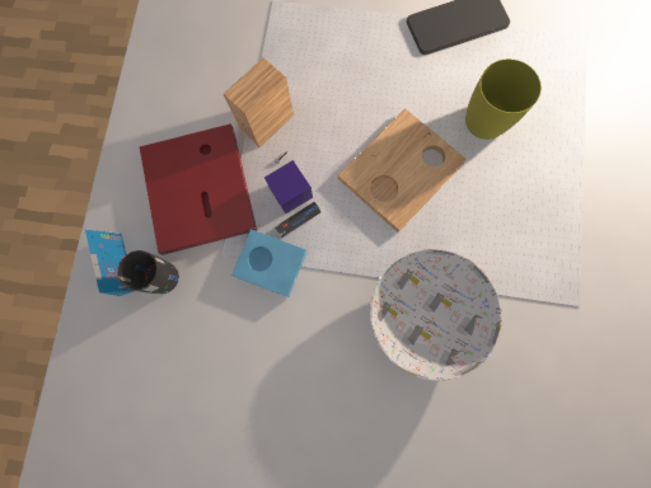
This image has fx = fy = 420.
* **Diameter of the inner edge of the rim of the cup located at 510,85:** 0.073 m
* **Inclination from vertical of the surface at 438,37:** 90°
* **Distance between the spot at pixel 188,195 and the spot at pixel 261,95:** 0.171 m
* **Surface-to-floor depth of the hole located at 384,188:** 0.009 m
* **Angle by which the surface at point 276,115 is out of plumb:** 0°
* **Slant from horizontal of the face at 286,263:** 0°
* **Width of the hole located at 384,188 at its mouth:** 0.038 m
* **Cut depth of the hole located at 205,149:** 0.011 m
